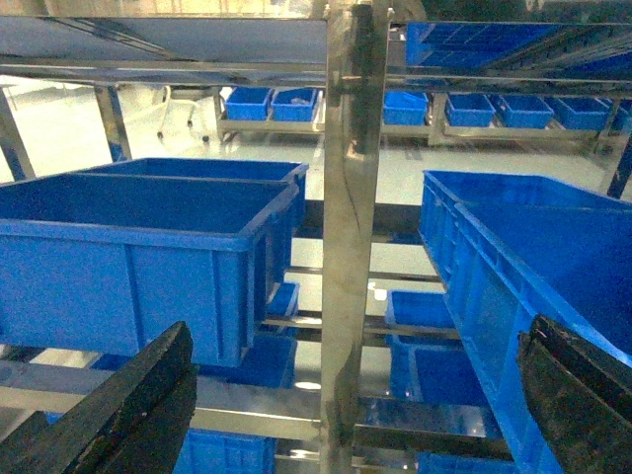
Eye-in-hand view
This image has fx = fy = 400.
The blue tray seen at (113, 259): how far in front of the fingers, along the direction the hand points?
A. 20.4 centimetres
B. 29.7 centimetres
B
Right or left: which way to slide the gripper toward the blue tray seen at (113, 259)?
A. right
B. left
B
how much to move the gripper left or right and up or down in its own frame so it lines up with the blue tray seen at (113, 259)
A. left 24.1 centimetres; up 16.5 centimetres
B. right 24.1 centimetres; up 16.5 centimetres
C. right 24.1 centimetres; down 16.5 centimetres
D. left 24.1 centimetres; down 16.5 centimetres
D
